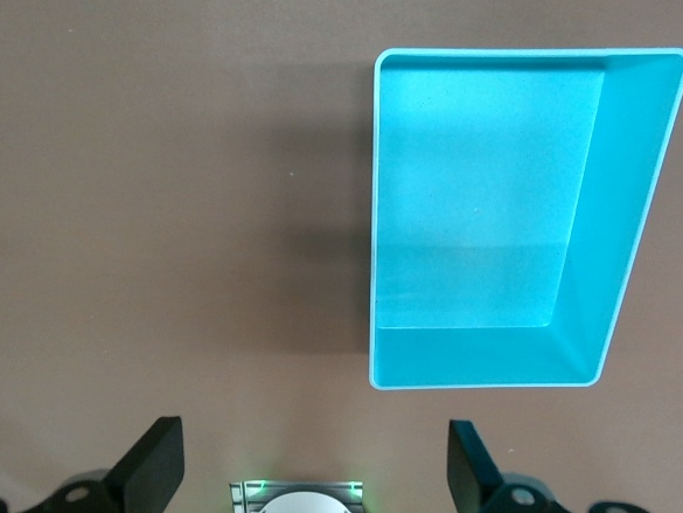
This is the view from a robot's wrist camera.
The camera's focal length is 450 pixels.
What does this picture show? An empty blue plastic bin with slanted sides sits on a plain brown surface, with a gripper's two black fingers at the bottom edge.
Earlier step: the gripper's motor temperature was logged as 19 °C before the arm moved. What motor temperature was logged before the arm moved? The logged motor temperature was 19 °C.
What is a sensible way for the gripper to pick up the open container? Grip one of its thin side walls at the rim and lift it slowly so it stays level.
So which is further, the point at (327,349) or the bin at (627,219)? point at (327,349)
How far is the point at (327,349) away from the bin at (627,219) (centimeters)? 35.5
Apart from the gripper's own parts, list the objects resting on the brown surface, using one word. Bin
